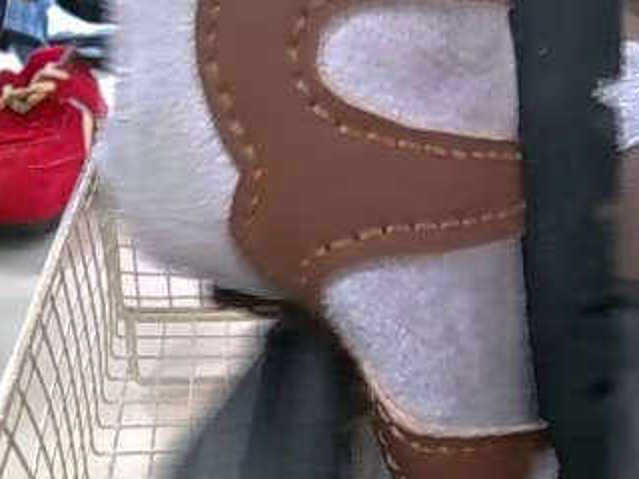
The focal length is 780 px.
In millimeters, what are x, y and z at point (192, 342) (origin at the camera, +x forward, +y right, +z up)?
(355, -56, -46)

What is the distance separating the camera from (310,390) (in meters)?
0.080

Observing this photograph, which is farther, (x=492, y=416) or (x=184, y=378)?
(x=184, y=378)

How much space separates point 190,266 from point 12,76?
1.509 feet

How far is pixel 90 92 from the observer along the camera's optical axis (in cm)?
50.3

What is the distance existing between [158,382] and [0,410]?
0.182 meters

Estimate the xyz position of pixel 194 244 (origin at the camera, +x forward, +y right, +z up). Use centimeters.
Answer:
(7.9, -1.2, -0.1)

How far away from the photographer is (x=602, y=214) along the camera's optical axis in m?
0.080

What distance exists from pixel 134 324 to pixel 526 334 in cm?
28.4

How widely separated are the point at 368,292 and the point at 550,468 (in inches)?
1.26

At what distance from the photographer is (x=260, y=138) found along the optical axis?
75 millimetres

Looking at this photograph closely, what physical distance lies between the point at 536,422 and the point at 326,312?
0.028 meters

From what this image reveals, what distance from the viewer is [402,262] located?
79mm

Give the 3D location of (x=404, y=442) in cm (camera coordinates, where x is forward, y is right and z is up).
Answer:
(8.5, 0.9, -2.3)

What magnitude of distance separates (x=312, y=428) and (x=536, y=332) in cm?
2.7

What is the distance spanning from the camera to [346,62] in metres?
0.075

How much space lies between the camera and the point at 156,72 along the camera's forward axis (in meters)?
0.076

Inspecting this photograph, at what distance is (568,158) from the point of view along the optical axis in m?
0.079

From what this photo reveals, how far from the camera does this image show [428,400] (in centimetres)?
8.3
